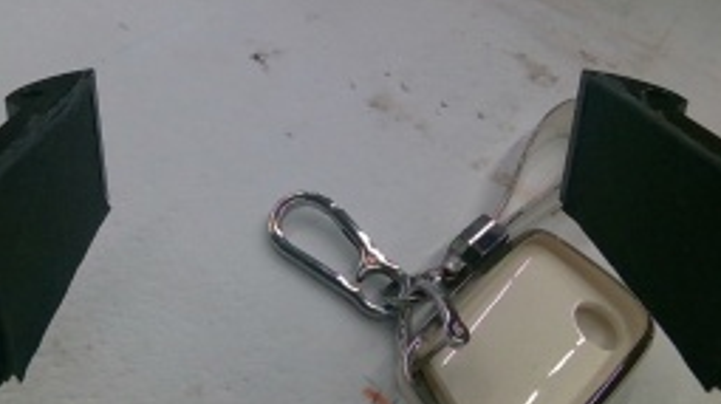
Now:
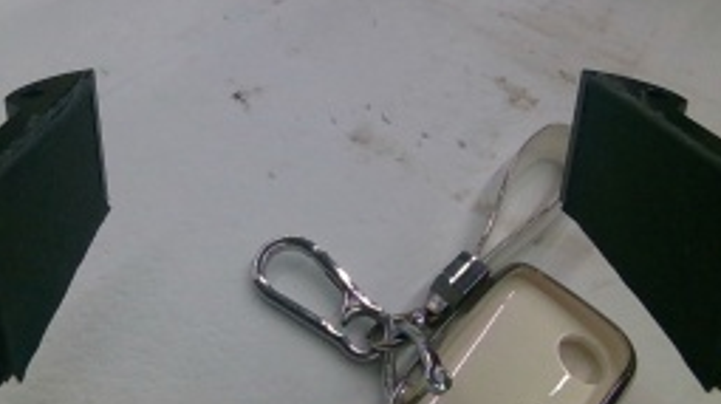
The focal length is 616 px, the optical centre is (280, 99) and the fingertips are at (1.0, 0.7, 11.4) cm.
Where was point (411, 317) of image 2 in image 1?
[428, 276]
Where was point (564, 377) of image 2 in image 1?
[579, 341]
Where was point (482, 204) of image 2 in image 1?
[499, 174]
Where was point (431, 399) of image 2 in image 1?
[446, 354]
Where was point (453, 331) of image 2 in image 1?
[471, 292]
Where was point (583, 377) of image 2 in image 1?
[599, 342]
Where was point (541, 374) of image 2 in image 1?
[557, 337]
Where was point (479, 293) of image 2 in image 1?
[497, 257]
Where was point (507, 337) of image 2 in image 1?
[524, 300]
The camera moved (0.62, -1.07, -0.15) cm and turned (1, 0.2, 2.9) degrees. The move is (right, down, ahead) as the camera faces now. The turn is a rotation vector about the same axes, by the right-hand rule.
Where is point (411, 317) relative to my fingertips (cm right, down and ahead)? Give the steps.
In image 1: (428, 276)
Lens distortion: small
Without the rotation = (428, 276) rotated by (-1, -0.2, -2.9) degrees = (436, 280)
Shift in y = 280 - 317 = -37 px
Pixels from centre = 280 - 99 = 181 px
Depth = (focal length * move down - pixels from centre * move ahead) / shift = (616 * (-1.07) - 181 * (-0.15)) / (-37) = (-659.12 - (-27.15)) / (-37) = -631.97 / (-37) = 17.1 cm
Right of the camera = (x - centre x) * depth / focal length = (411 - 280) * 17.1 / 616 = 3.6 cm
Down from the camera = (y - centre y) * depth / focal length = (317 - 99) * 17.1 / 616 = 6.1 cm
Offset = (right, down, depth) - fingertips = (3.6, 6.1, 17.1) - (1.0, 0.7, 11.4) = (2.6, 5.4, 5.7) cm
Between the fingers? no
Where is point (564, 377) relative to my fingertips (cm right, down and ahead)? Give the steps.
In image 1: (579, 341)
Lens distortion: small
Without the rotation = (579, 341) rotated by (-1, -0.2, -2.9) degrees = (591, 338)
Shift in y = 338 - 377 = -39 px
Pixels from centre = 338 - 99 = 239 px
Depth = (focal length * move down - pixels from centre * move ahead) / shift = (616 * (-1.07) - 239 * (-0.15)) / (-39) = (-659.12 - (-35.85)) / (-39) = -623.27 / (-39) = 16.0 cm
Right of the camera = (x - centre x) * depth / focal length = (564 - 280) * 16.0 / 616 = 7.4 cm
Down from the camera = (y - centre y) * depth / focal length = (377 - 99) * 16.0 / 616 = 7.2 cm
Offset = (right, down, depth) - fingertips = (7.4, 7.2, 16.0) - (1.0, 0.7, 11.4) = (6.4, 6.5, 4.6) cm
Between the fingers? no
